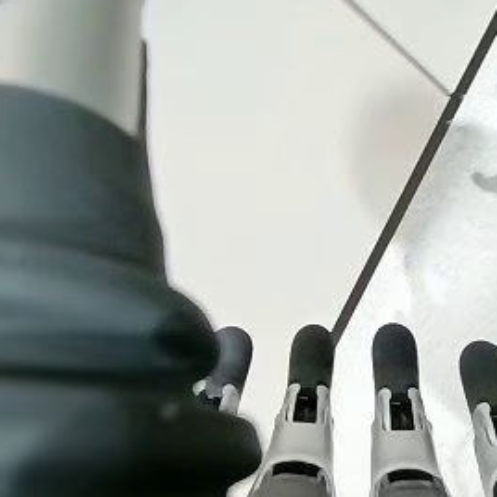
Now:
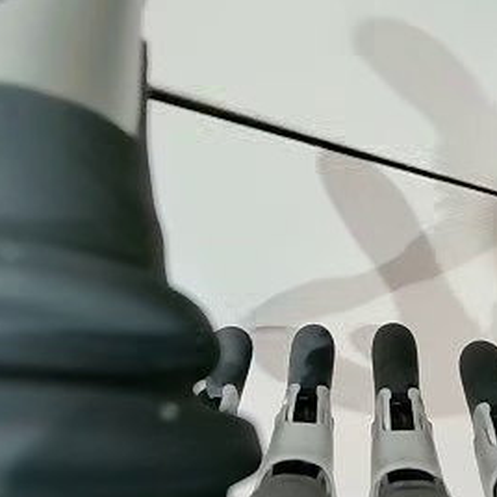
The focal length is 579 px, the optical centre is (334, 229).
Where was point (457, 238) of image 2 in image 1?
[325, 53]
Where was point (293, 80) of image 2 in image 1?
out of view
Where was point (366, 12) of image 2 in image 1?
out of view
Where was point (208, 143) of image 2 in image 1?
out of view
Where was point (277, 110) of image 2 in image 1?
out of view
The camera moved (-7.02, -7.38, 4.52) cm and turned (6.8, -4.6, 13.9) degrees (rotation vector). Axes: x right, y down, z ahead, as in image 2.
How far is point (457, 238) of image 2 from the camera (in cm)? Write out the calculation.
Same point in image 1: (325, 53)
Lens distortion: small
Corrected for the turn = (325, 53) rotated by (-6.8, 4.6, -13.9) degrees = (338, 127)
Parallax in x = 338 - 457 = -119 px
Pixels from centre = 338 - 334 = 4 px
Depth = (focal length * move right - pixels from centre * move ahead) / parallax = (579 * (-7.02) - 4 * 4.52) / (-119) = (-4064.58 - 18.08) / (-119) = -4082.66 / (-119) = 34.3 cm
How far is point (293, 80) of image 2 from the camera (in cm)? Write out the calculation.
Same point in image 1: out of view, so can't triangulate
Depth by eye ≈ 19.4 cm
